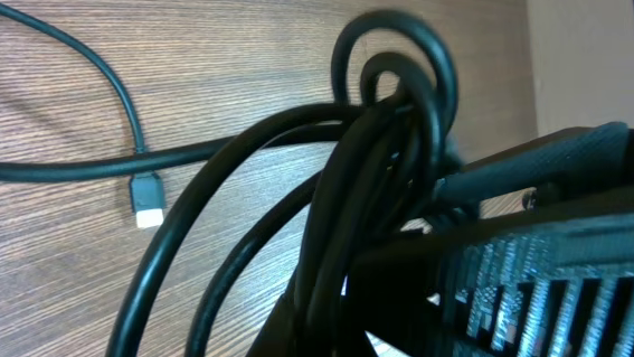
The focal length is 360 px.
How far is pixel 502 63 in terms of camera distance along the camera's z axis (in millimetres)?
597

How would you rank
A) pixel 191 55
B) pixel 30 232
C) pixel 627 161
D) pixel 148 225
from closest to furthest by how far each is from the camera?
pixel 627 161 → pixel 30 232 → pixel 148 225 → pixel 191 55

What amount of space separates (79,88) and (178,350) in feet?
0.614

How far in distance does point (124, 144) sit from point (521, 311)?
0.238 meters

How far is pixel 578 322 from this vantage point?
64mm

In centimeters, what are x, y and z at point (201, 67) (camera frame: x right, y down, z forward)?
(-8.5, -8.1, 26.8)

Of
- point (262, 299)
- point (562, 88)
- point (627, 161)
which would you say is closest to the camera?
point (627, 161)

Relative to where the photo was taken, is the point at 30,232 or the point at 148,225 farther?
the point at 148,225

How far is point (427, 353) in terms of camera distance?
0.071m

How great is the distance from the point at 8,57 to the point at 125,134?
0.069 meters

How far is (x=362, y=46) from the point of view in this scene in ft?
1.243

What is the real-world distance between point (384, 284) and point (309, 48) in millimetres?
297

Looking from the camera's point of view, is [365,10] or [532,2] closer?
[365,10]

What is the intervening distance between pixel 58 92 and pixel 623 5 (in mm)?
753

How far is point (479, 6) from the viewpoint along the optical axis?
544 millimetres

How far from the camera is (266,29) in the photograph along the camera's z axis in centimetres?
30.3

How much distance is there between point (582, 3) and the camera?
0.601 m

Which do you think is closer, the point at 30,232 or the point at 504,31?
the point at 30,232

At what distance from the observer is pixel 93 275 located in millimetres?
222

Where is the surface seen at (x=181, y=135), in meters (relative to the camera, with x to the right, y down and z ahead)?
(-0.096, -0.030, 0.258)

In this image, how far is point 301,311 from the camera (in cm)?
7.7

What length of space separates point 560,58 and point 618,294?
0.732 m

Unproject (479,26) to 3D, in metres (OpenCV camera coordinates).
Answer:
(0.242, -0.227, 0.542)
